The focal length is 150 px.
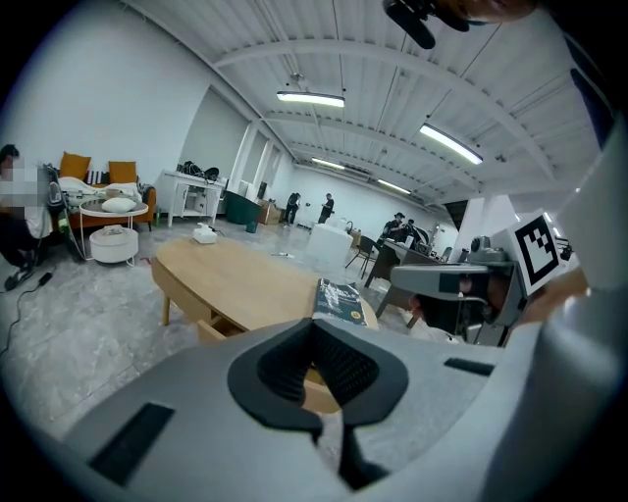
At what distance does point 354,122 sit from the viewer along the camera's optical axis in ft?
8.097

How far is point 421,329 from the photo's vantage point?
1322 millimetres

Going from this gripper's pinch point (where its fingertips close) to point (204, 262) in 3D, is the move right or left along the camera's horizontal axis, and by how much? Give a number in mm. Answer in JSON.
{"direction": "left", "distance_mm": 443}

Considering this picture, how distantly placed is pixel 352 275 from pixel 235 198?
2774mm

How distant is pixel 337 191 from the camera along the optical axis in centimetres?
444.3

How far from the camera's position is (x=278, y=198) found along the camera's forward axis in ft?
15.936

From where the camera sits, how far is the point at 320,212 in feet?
15.269

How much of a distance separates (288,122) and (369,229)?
12.319 ft

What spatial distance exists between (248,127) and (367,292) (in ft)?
14.506

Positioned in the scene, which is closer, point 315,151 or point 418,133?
point 418,133

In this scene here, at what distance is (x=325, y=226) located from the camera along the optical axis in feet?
9.010

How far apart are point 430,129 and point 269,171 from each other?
14.567 ft

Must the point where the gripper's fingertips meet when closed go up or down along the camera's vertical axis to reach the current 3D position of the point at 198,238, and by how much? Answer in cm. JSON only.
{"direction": "up", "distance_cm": 10.0}

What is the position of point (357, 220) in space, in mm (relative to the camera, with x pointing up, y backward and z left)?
(884, -4507, -1406)

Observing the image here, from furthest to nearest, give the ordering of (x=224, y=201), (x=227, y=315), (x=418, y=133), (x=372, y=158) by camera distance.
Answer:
(x=372, y=158)
(x=224, y=201)
(x=418, y=133)
(x=227, y=315)

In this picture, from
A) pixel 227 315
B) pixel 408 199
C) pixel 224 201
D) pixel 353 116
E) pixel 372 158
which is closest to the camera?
pixel 227 315

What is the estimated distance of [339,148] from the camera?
154.10 inches

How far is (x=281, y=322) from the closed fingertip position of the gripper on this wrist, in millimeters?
333

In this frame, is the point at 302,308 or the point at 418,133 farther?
the point at 418,133

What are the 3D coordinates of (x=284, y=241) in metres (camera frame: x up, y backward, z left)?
(0.132, -3.027, 0.602)

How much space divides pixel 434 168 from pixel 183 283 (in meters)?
4.635

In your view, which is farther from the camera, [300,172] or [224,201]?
[300,172]

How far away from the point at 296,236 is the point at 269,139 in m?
3.115

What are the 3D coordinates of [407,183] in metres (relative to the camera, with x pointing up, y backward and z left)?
(2.027, -3.976, -2.978)

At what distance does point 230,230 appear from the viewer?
8.082 feet

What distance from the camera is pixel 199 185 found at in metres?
1.906

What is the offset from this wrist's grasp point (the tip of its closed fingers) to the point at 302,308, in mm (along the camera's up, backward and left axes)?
(-152, -369, 43)
